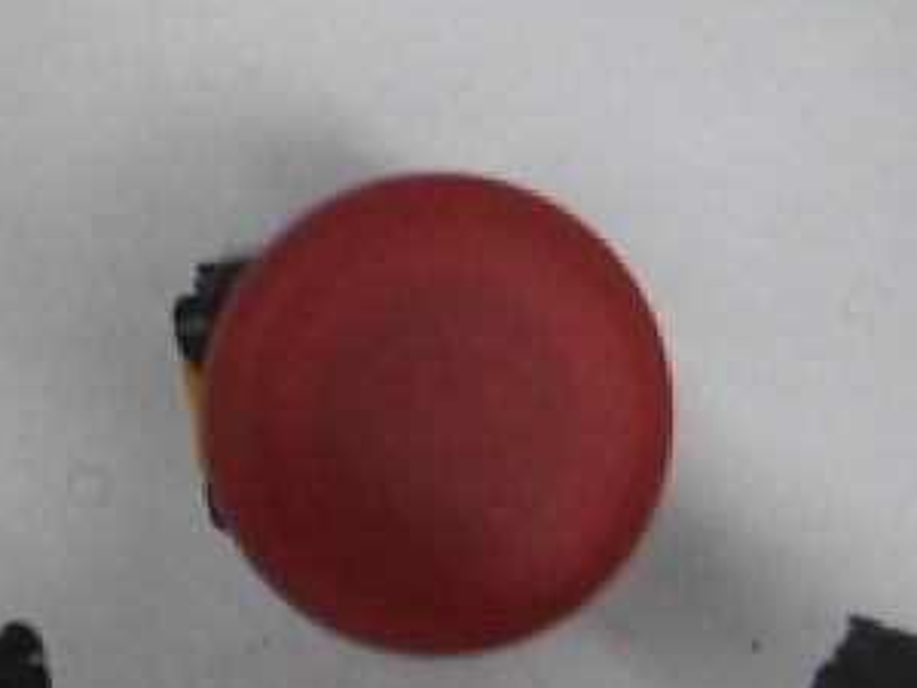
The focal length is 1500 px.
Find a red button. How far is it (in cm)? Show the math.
Location: (438, 380)
Edges: (438, 175), (438, 652)
Size in the image = 652 - 175 = 477 px
Physical size ≈ 3.8 cm
Distance = focal length · physical size / size in the image = 1500 · 3.8 / 477 = 11.9 cm
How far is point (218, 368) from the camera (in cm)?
11.8
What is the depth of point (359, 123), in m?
0.190
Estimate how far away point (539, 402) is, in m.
0.118
